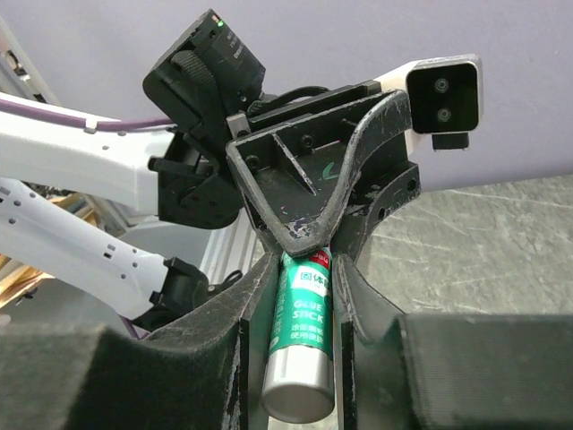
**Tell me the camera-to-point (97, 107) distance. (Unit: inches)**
around 25.5 inches

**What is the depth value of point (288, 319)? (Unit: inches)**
around 4.6 inches

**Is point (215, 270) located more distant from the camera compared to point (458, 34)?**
yes

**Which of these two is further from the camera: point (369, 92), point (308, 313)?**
point (369, 92)

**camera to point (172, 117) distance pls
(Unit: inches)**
around 10.6 inches

